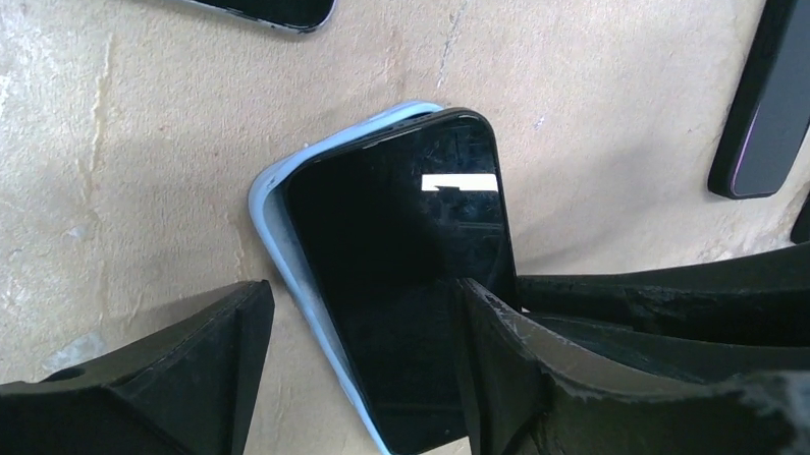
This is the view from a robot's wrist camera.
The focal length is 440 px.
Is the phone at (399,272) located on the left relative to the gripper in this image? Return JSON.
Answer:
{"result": false}
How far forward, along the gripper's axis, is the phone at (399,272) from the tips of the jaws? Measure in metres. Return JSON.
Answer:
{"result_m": 0.007}
